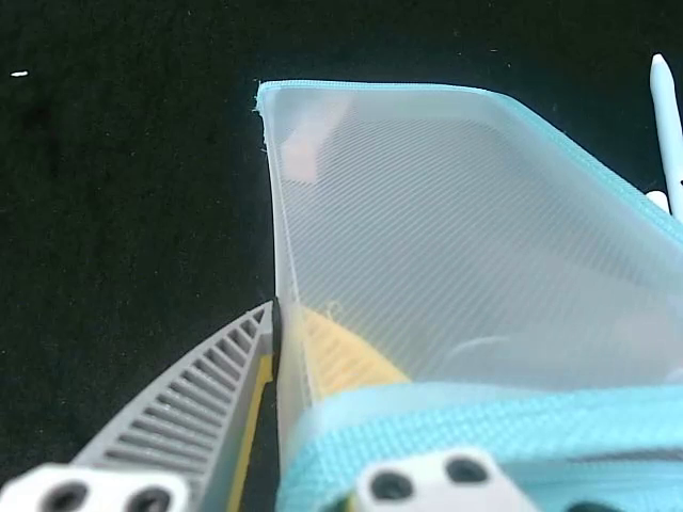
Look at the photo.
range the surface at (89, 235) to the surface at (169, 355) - 7 centimetres
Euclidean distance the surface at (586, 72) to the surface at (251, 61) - 18 centimetres
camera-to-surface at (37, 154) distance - 24 centimetres
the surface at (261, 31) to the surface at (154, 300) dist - 15 centimetres
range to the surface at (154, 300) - 24 centimetres
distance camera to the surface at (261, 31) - 26 centimetres
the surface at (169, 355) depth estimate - 24 centimetres
